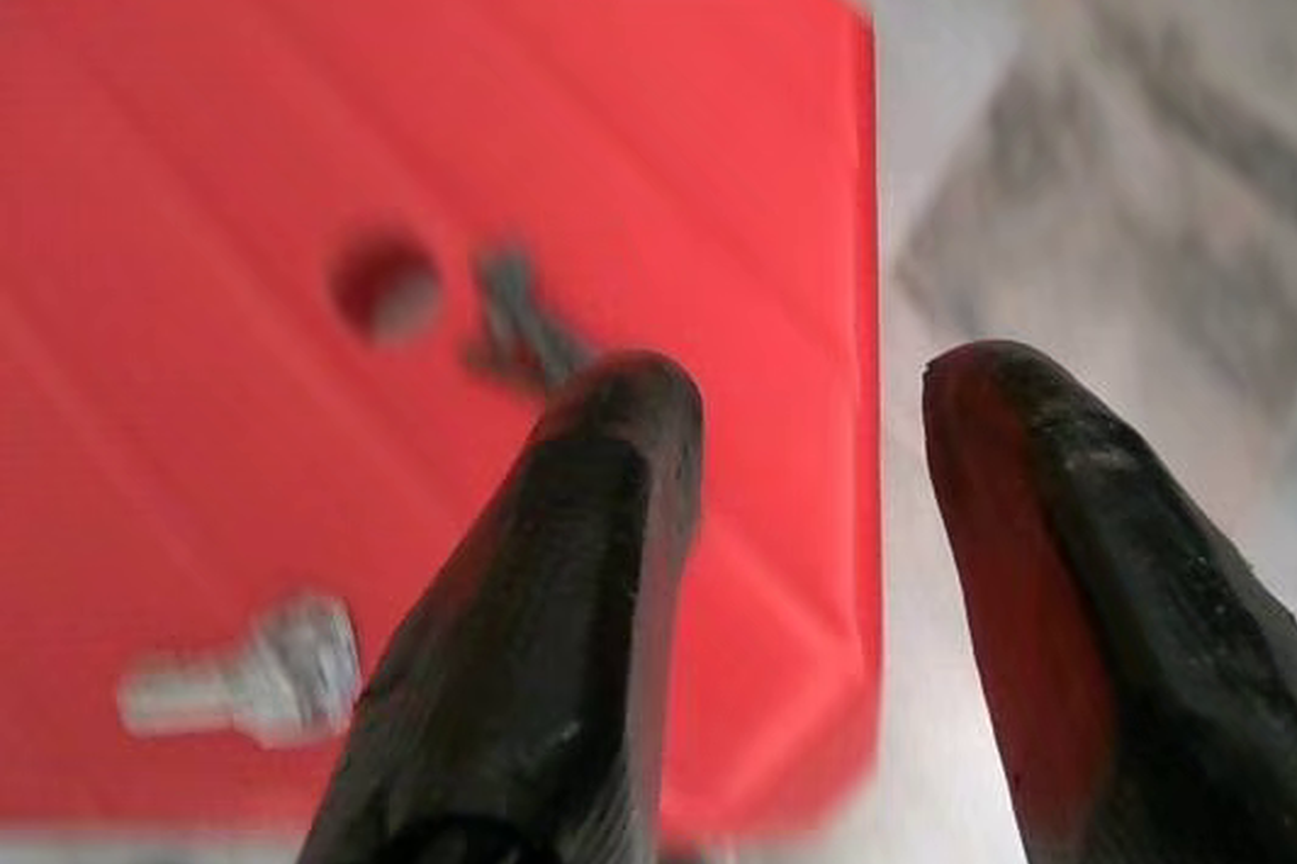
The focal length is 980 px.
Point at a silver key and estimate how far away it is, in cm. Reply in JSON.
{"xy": [246, 675], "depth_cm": 22.3}
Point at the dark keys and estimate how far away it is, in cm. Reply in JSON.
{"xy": [514, 312], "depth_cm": 26.2}
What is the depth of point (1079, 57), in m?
0.838
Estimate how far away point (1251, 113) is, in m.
0.827
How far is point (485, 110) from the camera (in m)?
0.285
